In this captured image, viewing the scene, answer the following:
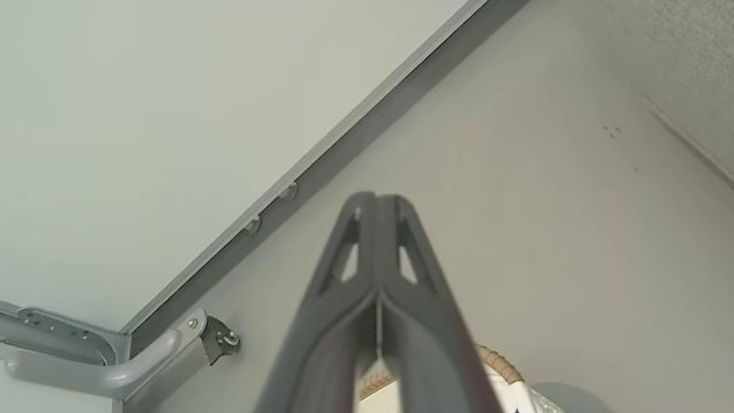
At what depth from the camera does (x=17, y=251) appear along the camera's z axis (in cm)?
79.9

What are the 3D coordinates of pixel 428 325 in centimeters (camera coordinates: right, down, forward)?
(0.8, 1.5, 7.5)

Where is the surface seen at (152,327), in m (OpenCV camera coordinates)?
(-0.392, 0.221, 1.038)

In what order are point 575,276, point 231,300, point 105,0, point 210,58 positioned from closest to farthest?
point 575,276
point 105,0
point 210,58
point 231,300

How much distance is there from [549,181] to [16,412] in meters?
0.737

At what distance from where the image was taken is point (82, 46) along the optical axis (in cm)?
62.0

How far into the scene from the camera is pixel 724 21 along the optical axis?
8.80 inches

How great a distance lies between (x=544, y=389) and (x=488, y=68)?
41.2 centimetres

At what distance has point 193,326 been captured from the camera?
2.703ft

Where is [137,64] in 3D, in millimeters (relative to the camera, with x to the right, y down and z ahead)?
(-273, -168, 651)

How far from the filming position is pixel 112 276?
0.875m

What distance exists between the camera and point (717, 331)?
0.442 m

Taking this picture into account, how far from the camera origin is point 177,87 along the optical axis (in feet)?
2.247

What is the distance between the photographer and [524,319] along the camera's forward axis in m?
0.558

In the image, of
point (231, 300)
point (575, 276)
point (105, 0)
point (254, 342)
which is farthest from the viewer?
point (231, 300)

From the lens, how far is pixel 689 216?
0.491 meters

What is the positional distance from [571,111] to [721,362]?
29.3 cm

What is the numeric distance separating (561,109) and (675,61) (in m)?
0.357

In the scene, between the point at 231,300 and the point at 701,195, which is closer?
the point at 701,195

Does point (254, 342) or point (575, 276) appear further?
point (254, 342)

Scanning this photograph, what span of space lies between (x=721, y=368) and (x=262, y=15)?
56.6 cm

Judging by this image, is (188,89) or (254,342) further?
(254,342)

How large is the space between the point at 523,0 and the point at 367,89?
0.244 metres
